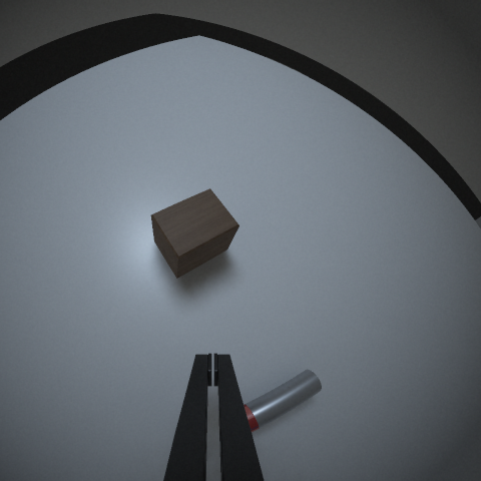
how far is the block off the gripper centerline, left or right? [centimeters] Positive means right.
-1.2
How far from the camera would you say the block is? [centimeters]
14.7
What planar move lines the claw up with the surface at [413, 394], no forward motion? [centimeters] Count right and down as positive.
[21.5, 10.8]
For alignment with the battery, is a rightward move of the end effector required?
Yep
